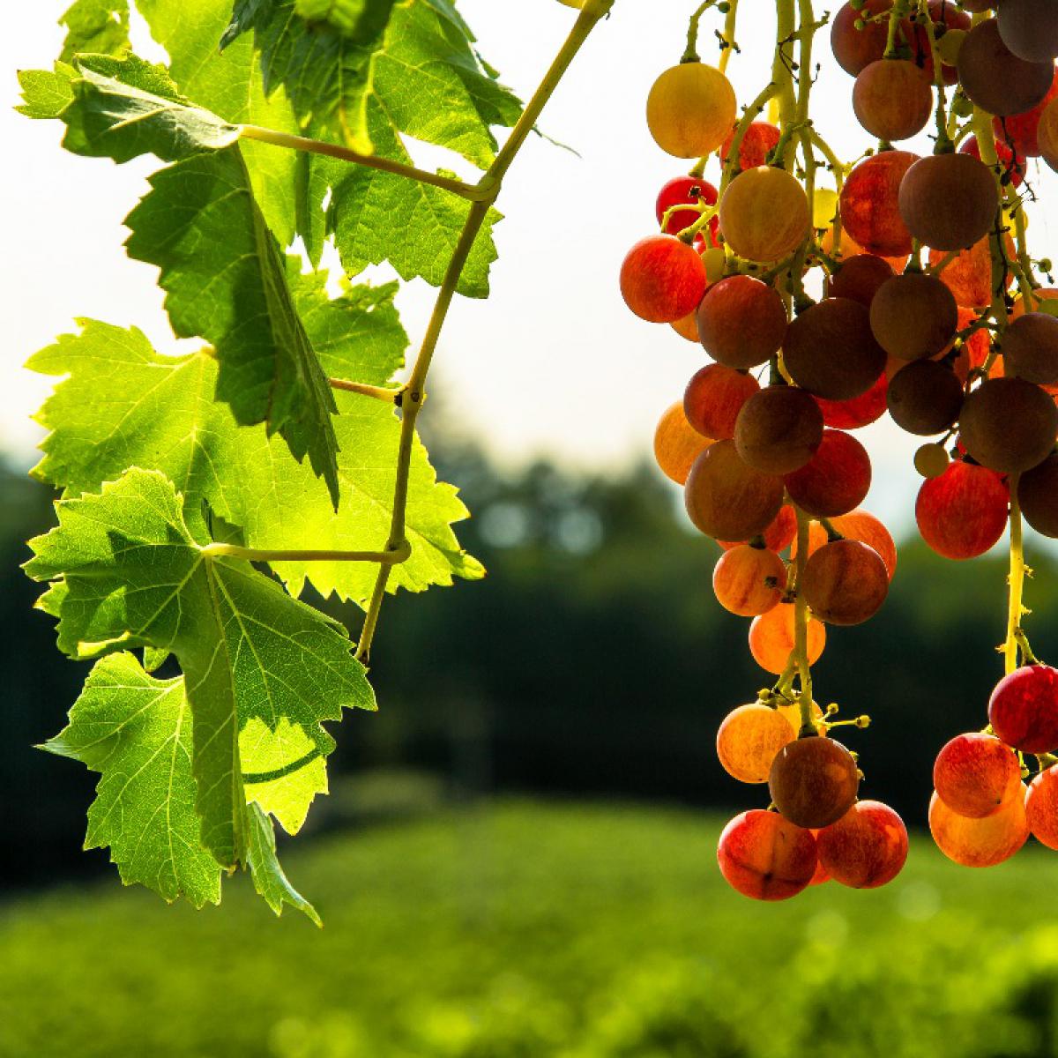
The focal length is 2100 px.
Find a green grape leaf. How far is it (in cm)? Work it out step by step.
Location: (248, 461)
Edges: (28, 363), (464, 509)
Span in the image = sqrt((464 - 28)^2 + (509 - 363)^2) = 460 px
True span ≈ 9.6 cm
Distance from the camera = focal length * true span / span in the image = 2100 * 9.6 / 460 = 43.8 cm
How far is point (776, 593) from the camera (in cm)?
39.0
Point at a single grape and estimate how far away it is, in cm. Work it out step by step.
Location: (834, 350)
Edges: (802, 312), (866, 391)
Span in the image = sqrt((866 - 802)^2 + (391 - 312)^2) = 102 px
True span ≈ 1.7 cm
Distance from the camera = focal length * true span / span in the image = 2100 * 1.7 / 102 = 35.0 cm
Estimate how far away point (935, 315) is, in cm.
34.3
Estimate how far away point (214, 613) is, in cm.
39.2
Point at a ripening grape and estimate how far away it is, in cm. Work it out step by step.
Location: (877, 203)
Edges: (875, 253), (879, 153)
Span in the image = sqrt((879 - 875)^2 + (253 - 153)^2) = 100 px
True span ≈ 1.7 cm
Distance from the camera = focal length * true span / span in the image = 2100 * 1.7 / 100 = 35.7 cm
